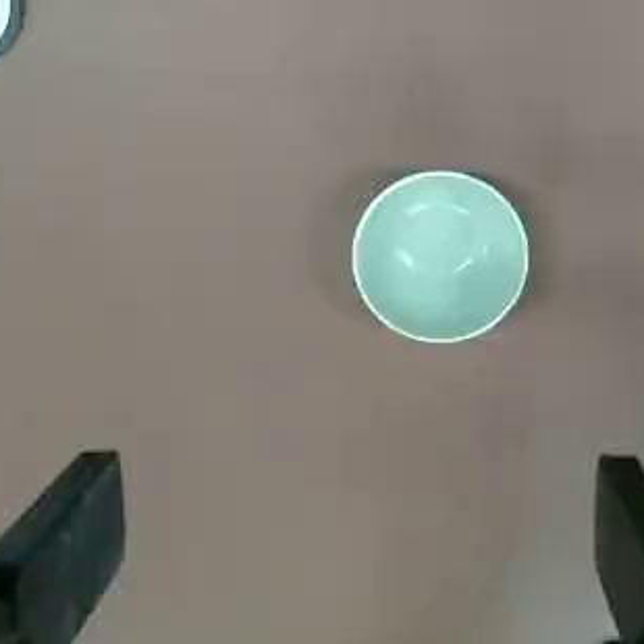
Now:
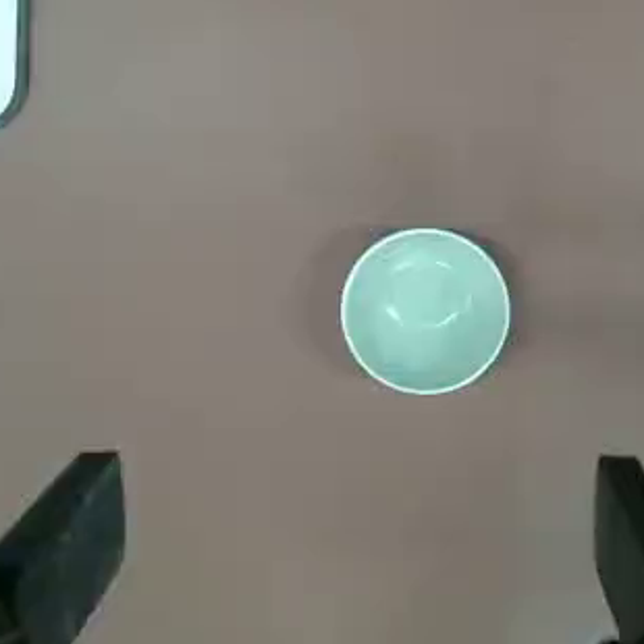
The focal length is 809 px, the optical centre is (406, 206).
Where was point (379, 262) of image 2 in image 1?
[392, 206]
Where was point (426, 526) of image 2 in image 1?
[436, 476]
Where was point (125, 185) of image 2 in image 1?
[127, 121]
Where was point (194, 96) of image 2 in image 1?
[199, 27]
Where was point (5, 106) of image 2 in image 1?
[0, 34]
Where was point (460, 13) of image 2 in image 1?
out of view
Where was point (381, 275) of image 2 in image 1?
[394, 218]
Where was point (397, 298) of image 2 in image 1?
[410, 242]
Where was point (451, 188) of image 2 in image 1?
[469, 129]
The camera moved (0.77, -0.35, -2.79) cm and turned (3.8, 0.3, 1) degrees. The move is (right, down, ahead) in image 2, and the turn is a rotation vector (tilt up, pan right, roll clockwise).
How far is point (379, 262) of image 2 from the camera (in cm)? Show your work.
In image 1: (392, 206)
Lens distortion: small
Without the rotation = (392, 206) rotated by (-3.8, -0.3, -1) degrees = (388, 260)
Parallax in x = 388 − 379 = 9 px, too small to triangulate
Depth by eye ≈ 61.2 cm
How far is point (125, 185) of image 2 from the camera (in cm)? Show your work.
In image 1: (127, 121)
Lens distortion: small
Without the rotation = (127, 121) rotated by (-3.8, -0.3, -1) degrees = (123, 180)
Parallax in y = 180 − 185 = -5 px, too small to triangulate
Depth by eye ≈ 62.8 cm
